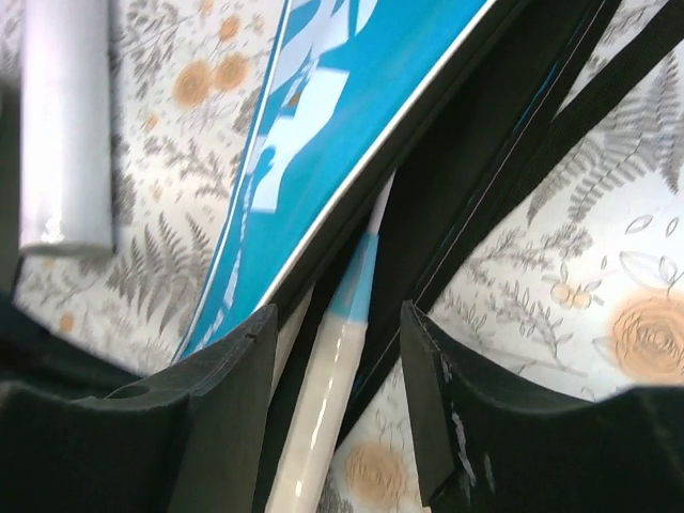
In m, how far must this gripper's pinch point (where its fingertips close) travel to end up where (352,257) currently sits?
0.074

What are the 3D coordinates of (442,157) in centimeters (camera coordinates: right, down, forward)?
(6.0, -6.2, 25.2)

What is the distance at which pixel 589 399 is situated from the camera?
210mm

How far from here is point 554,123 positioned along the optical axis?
0.748ft

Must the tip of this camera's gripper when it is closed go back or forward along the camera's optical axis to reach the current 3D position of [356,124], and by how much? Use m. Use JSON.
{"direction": "forward", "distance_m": 0.038}

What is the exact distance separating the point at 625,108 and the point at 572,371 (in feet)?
0.454

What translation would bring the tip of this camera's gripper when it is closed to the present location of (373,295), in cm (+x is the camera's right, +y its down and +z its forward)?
(2.1, 0.2, 11.3)

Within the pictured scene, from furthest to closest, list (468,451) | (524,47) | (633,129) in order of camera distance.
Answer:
1. (524,47)
2. (633,129)
3. (468,451)

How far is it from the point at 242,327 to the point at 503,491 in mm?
81

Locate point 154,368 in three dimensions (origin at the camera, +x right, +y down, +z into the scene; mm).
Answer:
(-153, 87, 340)

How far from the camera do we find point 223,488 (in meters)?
0.083

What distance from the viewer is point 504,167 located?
23.7 cm

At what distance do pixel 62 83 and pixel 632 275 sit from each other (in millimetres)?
440

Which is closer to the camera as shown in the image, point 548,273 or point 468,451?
point 468,451

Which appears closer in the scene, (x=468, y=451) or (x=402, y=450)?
(x=468, y=451)

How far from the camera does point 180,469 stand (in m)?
0.061

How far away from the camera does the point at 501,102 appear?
23.9 centimetres

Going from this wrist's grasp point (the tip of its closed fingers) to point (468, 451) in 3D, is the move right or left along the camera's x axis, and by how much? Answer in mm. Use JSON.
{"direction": "right", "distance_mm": 22}

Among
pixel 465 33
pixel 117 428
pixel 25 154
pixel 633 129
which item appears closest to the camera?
pixel 117 428

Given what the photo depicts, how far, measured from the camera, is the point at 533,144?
0.759ft

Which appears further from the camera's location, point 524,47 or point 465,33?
point 524,47

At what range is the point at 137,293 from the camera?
1.167 feet

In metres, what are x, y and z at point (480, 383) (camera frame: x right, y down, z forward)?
(0.026, 0.023, 0.080)

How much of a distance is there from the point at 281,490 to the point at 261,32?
12.46 inches

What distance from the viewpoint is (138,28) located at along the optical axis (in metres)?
0.385

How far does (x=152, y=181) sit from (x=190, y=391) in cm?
32.9

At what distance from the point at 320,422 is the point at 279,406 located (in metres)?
0.030
